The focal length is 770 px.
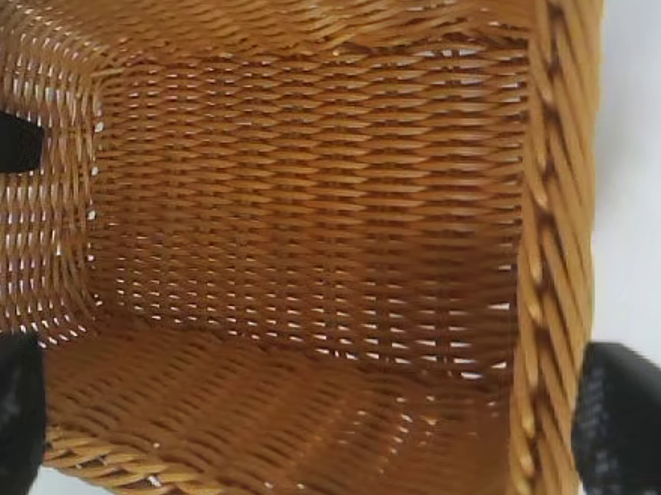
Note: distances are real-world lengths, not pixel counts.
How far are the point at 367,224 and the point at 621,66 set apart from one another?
4.62 inches

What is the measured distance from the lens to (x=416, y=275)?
0.32 metres

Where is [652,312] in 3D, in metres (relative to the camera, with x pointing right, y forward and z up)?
(0.115, 0.280, -0.023)

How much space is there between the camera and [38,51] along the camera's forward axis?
1.193ft

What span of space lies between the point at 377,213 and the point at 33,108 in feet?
0.59

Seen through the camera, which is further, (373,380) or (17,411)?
(373,380)

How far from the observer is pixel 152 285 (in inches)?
15.53

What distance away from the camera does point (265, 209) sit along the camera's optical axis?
357 mm

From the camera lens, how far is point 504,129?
0.29 metres

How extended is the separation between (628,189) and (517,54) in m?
0.07

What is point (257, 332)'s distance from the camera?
1.185 feet

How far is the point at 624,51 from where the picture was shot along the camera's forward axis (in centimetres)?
28.4

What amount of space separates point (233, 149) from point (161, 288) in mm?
84

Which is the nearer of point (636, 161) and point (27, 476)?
point (27, 476)

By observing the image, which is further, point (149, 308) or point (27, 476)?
point (149, 308)

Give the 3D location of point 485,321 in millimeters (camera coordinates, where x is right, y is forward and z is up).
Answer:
(60, 299, -29)

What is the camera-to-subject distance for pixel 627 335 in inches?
11.22

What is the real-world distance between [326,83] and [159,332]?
0.496ft

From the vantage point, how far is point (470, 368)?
0.996ft

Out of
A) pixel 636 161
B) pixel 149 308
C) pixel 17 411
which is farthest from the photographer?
pixel 149 308

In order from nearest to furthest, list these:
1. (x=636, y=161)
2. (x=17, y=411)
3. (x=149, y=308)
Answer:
(x=17, y=411) → (x=636, y=161) → (x=149, y=308)

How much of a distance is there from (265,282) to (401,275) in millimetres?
72

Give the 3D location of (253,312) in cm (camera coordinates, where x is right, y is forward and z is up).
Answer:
(-3.7, 36.3, -3.1)
